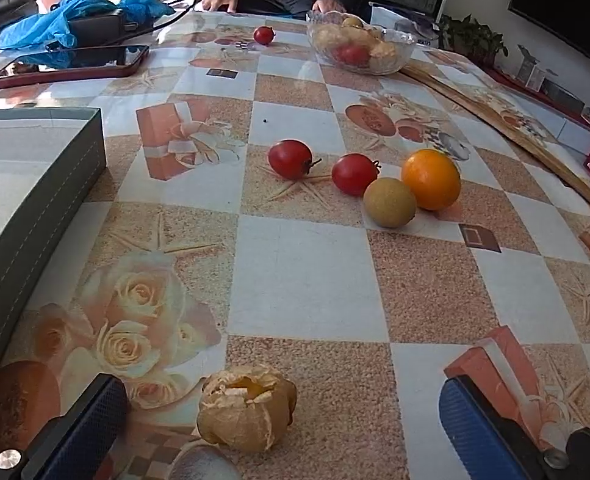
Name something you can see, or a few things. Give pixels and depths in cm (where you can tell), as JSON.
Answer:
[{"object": "glass bowl", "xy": [405, 54]}, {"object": "brown fruit", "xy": [388, 201], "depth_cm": 17.8}, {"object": "lone tomato", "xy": [263, 34], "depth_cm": 38.3}, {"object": "partly peeled orange", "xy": [245, 408], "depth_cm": 8.9}, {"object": "grey tray", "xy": [5, 276], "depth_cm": 10.2}, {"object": "phone", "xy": [68, 66], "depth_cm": 28.0}]

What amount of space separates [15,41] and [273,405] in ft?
1.627

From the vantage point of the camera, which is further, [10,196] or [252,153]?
[252,153]

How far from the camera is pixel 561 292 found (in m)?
0.186

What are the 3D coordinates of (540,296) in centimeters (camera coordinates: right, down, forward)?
(14.0, 2.9, 17.9)

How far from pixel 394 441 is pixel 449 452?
23 millimetres

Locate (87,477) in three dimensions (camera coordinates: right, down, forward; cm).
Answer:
(-5.2, 5.8, 6.9)

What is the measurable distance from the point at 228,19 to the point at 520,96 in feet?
6.457

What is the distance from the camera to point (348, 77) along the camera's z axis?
356mm

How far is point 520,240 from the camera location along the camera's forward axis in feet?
0.694

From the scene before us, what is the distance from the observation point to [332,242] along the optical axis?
0.176 m

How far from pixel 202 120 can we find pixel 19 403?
0.199 metres

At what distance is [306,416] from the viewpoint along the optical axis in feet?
0.376

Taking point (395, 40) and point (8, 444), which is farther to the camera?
point (395, 40)

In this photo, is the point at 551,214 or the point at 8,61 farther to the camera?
the point at 8,61

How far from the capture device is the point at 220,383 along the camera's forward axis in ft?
0.302

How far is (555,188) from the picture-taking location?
28.7 cm

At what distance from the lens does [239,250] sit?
0.162m
